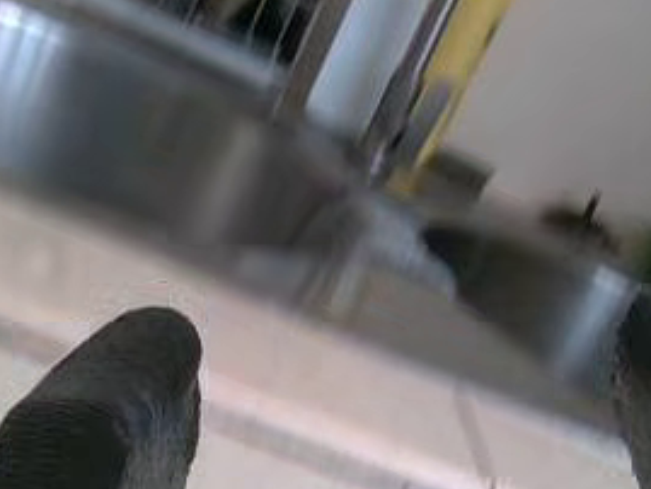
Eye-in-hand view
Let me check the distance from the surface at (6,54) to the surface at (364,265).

33.6 cm

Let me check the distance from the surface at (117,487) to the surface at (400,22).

71.5 cm

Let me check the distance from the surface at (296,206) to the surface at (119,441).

60.4 cm

